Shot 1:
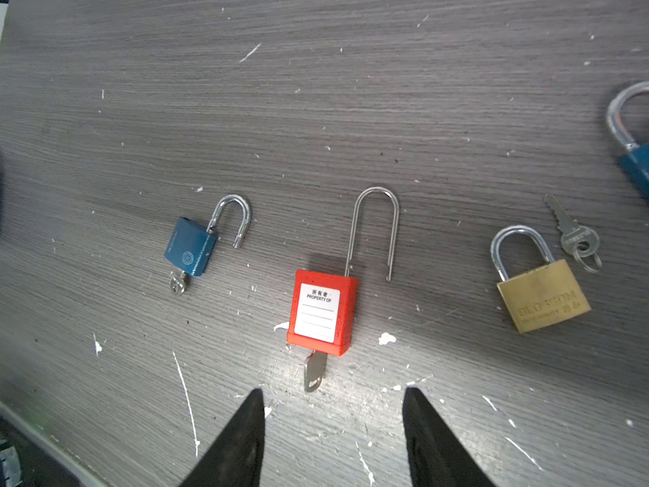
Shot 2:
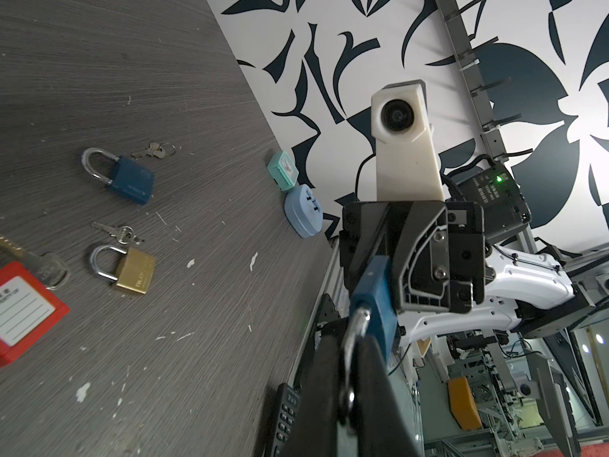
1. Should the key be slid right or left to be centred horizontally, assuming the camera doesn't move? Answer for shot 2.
right
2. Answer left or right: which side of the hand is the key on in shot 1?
right
